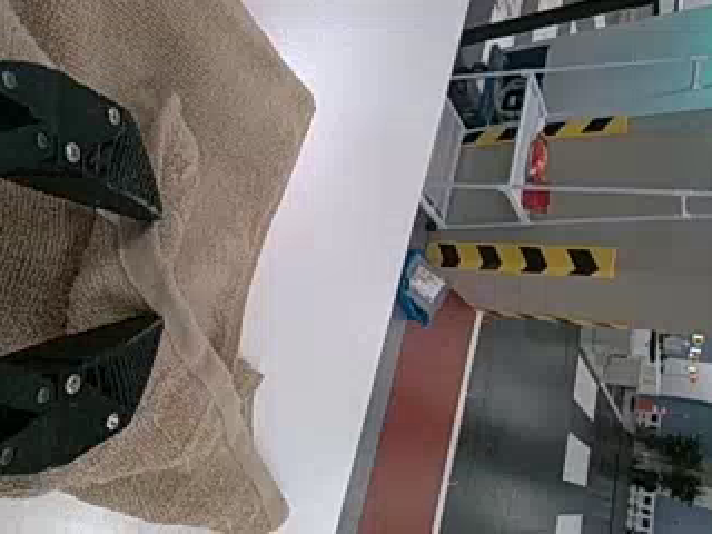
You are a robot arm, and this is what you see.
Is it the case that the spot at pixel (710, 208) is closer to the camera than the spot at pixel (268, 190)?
no
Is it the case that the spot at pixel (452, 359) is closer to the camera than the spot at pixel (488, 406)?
yes
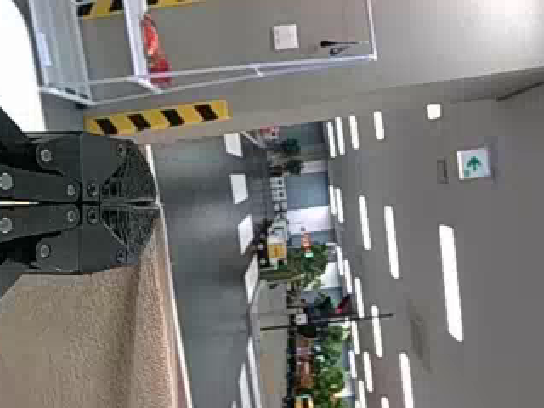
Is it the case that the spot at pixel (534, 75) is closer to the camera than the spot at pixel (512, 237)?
yes
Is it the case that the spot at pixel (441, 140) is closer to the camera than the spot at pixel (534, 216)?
no
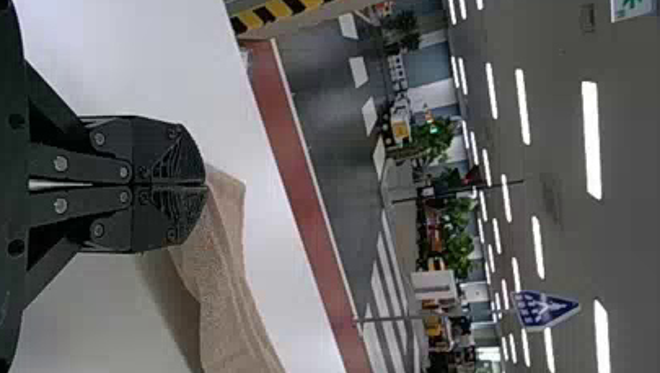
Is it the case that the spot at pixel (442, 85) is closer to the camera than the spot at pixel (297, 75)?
no
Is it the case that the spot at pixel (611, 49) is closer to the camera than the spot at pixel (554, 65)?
yes
